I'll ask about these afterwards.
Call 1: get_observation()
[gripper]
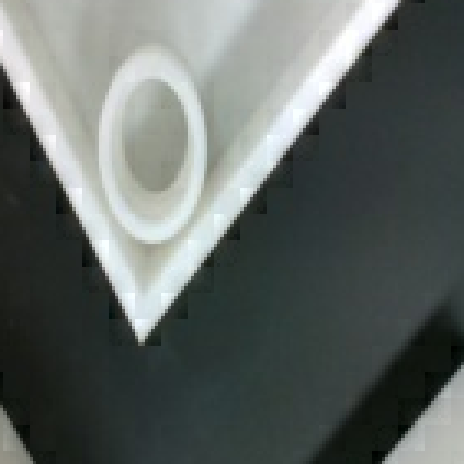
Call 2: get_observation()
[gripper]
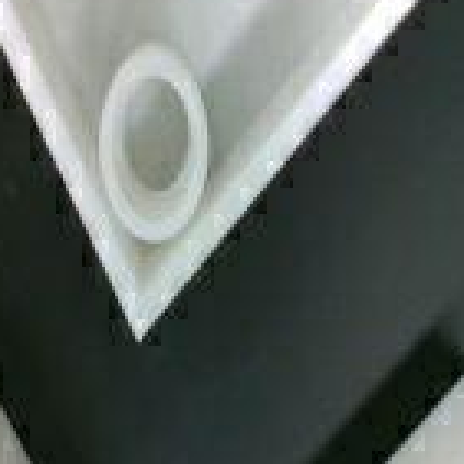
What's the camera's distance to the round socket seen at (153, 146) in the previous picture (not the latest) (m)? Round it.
From where the picture was taken, the round socket seen at (153, 146) in the previous picture (not the latest) is about 0.18 m away.
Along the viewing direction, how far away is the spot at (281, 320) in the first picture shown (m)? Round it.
The distance from the camera to the spot at (281, 320) in the first picture shown is 0.20 m.
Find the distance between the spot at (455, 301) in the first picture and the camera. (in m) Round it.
The range from the camera to the spot at (455, 301) in the first picture is 0.21 m.
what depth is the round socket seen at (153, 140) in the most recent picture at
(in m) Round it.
The distance between the camera and the round socket seen at (153, 140) in the most recent picture comes out to 0.18 m.
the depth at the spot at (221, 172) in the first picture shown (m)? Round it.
The estimated depth of the spot at (221, 172) in the first picture shown from the camera is 0.17 m.
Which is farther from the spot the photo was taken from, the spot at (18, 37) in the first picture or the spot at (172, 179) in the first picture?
Looking at the spot at (18, 37) in the first picture and the spot at (172, 179) in the first picture, the one further back is the spot at (172, 179) in the first picture.
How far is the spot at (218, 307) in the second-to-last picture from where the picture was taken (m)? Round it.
The distance between the camera and the spot at (218, 307) in the second-to-last picture comes out to 0.20 m.
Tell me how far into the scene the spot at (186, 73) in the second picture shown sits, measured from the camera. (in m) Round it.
Relative to the camera, the spot at (186, 73) in the second picture shown sits at a depth of 0.16 m.
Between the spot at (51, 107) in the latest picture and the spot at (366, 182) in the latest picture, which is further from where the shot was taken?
Of the spot at (366, 182) in the latest picture and the spot at (51, 107) in the latest picture, the one farther from the camera is the spot at (366, 182) in the latest picture.
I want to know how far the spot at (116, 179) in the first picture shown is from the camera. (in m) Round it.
The depth at the spot at (116, 179) in the first picture shown is 0.16 m.
